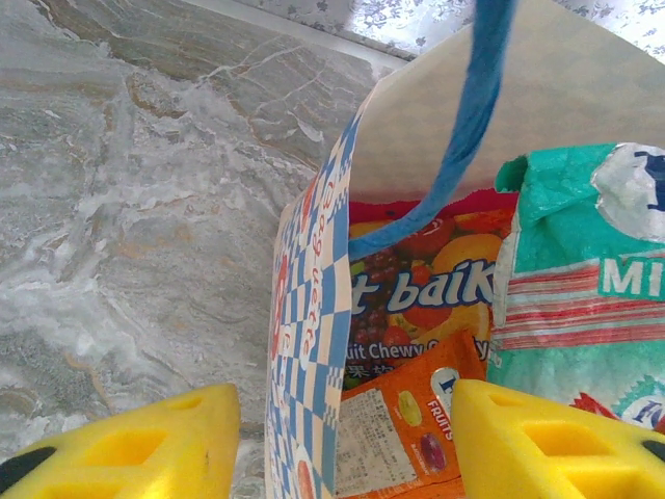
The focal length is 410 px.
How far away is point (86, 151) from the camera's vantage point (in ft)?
1.063

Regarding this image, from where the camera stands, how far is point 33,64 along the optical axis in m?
0.323

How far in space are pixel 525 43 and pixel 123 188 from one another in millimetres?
305

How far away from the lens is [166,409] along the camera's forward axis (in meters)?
0.076

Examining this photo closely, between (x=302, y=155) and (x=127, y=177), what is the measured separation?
0.154 meters

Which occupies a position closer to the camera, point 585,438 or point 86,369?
point 585,438

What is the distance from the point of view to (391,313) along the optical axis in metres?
0.240

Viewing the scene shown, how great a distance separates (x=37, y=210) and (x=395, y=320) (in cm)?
27.7

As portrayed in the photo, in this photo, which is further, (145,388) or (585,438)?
(145,388)

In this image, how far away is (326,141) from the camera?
403 mm

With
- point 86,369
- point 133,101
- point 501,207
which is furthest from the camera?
point 133,101

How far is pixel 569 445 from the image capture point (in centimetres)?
6.9

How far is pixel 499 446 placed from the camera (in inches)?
2.61

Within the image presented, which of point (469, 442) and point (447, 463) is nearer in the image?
point (469, 442)

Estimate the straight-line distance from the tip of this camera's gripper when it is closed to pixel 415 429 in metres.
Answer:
0.135

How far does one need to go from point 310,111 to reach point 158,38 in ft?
0.490

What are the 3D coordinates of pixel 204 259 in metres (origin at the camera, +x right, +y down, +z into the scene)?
(-0.111, 0.008, 0.339)

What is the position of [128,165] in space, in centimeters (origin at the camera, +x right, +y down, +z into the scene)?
(-17.2, -6.9, 33.3)

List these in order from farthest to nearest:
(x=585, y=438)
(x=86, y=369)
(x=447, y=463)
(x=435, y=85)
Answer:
(x=86, y=369)
(x=447, y=463)
(x=435, y=85)
(x=585, y=438)

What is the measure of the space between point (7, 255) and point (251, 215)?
0.592ft

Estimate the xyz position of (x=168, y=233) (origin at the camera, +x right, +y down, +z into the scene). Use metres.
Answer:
(-0.138, -0.014, 0.334)

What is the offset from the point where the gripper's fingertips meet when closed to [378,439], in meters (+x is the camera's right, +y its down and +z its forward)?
(0.021, 0.068, 0.128)

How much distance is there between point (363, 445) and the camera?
0.228 m

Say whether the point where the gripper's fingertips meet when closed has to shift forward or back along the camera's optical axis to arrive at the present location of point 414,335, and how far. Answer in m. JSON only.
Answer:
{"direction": "forward", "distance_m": 0.134}

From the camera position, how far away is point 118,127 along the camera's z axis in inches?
13.24

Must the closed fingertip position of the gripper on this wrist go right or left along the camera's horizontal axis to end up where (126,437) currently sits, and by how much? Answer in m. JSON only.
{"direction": "left", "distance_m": 0.038}

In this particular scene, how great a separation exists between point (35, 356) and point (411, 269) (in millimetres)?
270
